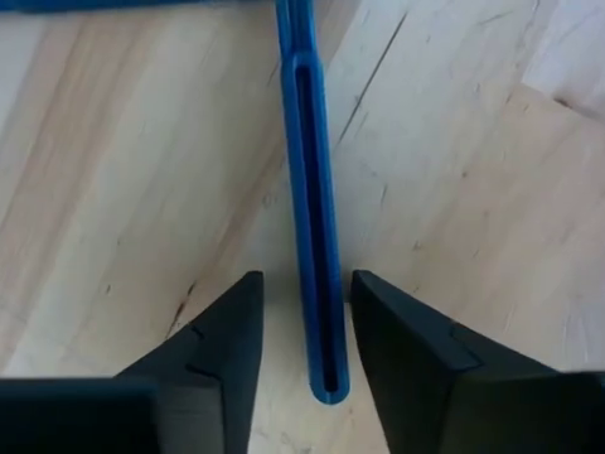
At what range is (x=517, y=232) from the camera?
10.5cm

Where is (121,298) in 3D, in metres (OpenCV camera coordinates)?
(-0.046, 0.018, 0.100)

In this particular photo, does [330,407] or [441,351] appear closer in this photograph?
[441,351]

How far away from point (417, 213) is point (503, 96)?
3.5 centimetres

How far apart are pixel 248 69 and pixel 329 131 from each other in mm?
24

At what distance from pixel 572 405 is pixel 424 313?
0.043m

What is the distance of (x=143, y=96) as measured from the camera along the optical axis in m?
0.097

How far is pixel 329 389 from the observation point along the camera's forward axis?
94mm

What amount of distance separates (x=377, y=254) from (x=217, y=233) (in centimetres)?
4.0

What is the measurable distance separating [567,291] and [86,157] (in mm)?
124

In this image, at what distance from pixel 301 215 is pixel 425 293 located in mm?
38

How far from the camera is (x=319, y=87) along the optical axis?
0.304ft

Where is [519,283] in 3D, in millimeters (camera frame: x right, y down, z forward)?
(54, 14, 106)

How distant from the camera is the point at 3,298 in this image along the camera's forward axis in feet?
0.323

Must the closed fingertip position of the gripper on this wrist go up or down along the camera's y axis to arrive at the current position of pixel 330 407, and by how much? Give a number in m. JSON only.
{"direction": "down", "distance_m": 0.028}

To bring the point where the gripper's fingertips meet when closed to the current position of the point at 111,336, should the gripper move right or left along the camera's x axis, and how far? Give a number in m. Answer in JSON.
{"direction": "left", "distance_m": 0.052}

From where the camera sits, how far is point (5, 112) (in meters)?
0.095

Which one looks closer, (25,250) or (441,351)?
(441,351)

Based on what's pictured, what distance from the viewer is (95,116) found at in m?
0.096

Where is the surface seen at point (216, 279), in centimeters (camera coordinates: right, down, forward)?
(-2.2, 1.3, 10.1)

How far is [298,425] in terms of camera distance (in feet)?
0.347

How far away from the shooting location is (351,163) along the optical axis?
10.1 centimetres

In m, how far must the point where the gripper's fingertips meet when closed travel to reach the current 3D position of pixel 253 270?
0.019

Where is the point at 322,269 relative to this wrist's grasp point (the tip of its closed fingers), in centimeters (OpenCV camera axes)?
(0.1, -0.9, -1.7)

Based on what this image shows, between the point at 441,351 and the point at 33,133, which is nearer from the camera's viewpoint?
the point at 441,351
